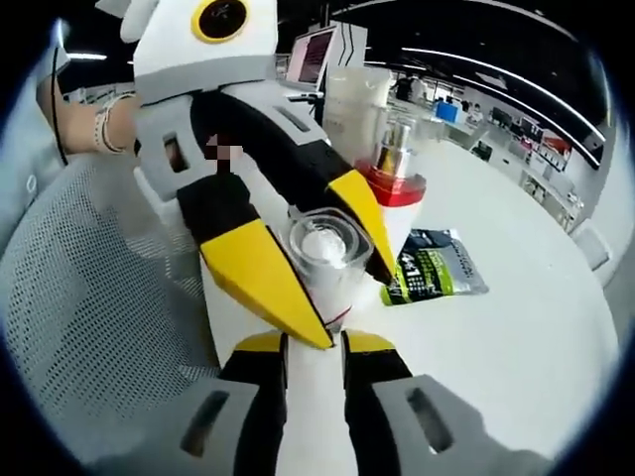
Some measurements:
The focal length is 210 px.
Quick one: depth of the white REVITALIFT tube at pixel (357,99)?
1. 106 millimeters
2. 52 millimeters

1. 106 millimeters

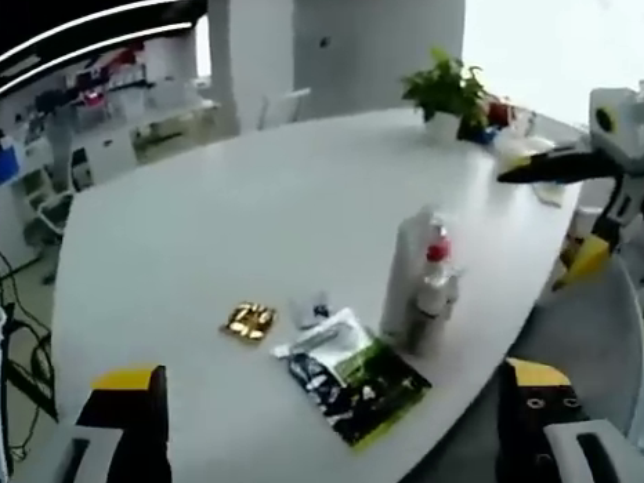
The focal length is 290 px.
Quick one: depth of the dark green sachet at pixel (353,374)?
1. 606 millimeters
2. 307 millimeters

2. 307 millimeters

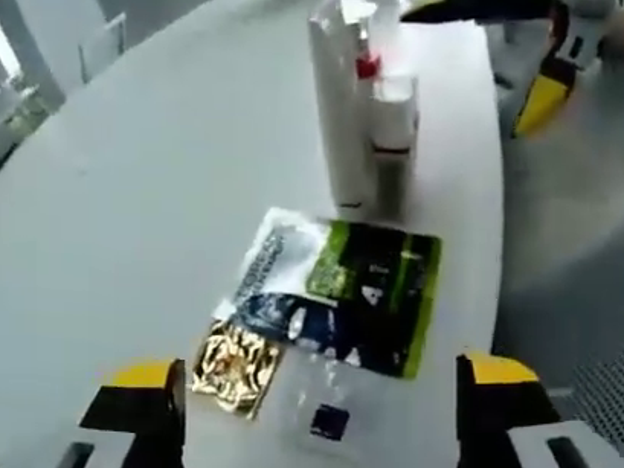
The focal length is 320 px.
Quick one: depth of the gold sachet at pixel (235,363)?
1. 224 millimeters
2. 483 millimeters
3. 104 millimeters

1. 224 millimeters

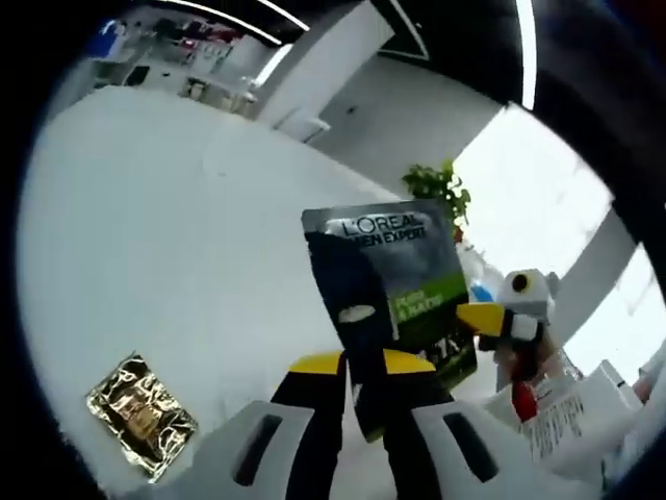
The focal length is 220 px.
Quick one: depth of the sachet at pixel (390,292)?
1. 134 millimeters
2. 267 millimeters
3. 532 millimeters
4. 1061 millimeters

1. 134 millimeters

